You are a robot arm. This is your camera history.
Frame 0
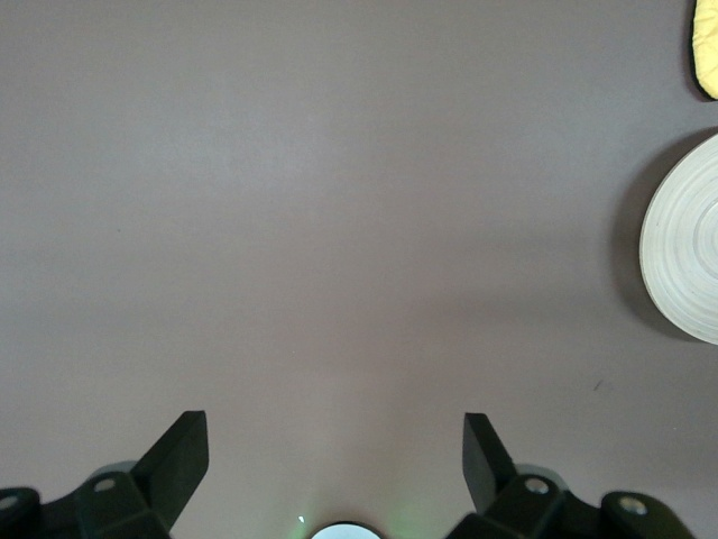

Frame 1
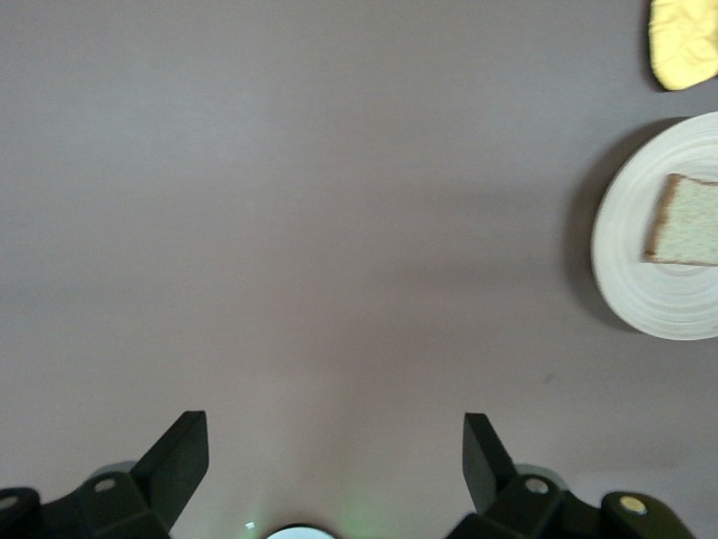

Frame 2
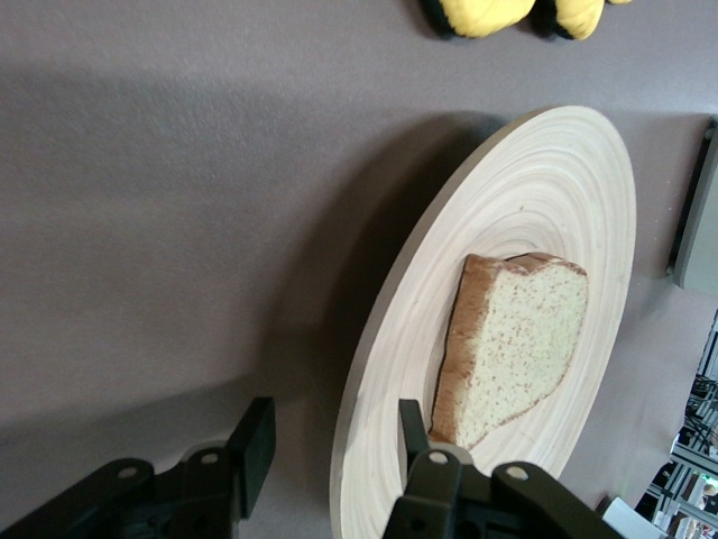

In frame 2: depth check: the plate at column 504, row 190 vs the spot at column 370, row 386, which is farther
Of the pair the plate at column 504, row 190 and the spot at column 370, row 386, the one farther out is the plate at column 504, row 190.

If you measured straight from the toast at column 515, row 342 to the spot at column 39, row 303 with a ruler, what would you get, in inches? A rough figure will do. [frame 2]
Taking depth into account, the toast at column 515, row 342 and the spot at column 39, row 303 are 9 inches apart.

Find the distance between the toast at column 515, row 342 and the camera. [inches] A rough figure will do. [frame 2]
The distance between the lens and the toast at column 515, row 342 is 10 inches.

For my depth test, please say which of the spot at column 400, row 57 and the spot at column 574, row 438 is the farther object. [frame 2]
Given the spot at column 400, row 57 and the spot at column 574, row 438, the farther one from the lens is the spot at column 574, row 438.

